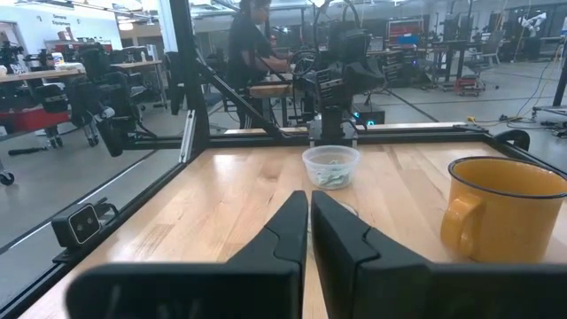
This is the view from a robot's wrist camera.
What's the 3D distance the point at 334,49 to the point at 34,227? About 2.418 metres apart.
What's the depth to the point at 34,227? It's 1.991 metres away.
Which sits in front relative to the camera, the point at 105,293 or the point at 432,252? The point at 105,293, by the look of it.
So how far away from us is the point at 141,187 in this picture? That's 0.573 metres.
